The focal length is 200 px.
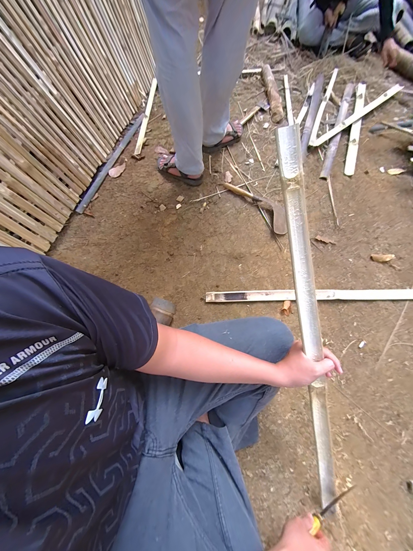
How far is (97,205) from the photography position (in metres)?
0.945

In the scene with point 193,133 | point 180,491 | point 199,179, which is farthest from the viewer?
point 199,179

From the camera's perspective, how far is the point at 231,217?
0.926 metres

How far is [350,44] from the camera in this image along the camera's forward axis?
151.5 cm

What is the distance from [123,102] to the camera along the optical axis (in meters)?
1.186

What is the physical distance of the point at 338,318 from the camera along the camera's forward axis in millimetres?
742

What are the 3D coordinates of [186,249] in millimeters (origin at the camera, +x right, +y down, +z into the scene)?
(-89, -114, 863)

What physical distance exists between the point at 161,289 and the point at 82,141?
35.11 inches

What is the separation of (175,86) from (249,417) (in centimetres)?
111.8

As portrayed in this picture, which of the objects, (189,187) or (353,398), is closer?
(353,398)

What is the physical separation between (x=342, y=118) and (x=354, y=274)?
1.072m

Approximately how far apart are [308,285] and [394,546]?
0.745m

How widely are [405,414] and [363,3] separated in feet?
8.410

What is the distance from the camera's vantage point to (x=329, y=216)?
93.0 cm

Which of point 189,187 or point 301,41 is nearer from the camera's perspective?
point 189,187

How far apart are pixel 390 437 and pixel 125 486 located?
751 millimetres

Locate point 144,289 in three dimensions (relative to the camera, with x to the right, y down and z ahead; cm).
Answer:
(-24.7, 5.6, 77.7)

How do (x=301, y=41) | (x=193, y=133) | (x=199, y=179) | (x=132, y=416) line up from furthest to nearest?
(x=301, y=41)
(x=199, y=179)
(x=193, y=133)
(x=132, y=416)

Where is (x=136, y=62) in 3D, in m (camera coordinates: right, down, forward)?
(-0.448, -1.368, 1.259)

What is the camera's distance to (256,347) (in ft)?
1.465

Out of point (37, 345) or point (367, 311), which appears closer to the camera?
point (37, 345)

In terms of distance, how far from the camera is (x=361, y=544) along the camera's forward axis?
1.653 feet

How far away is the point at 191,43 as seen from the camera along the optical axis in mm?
620
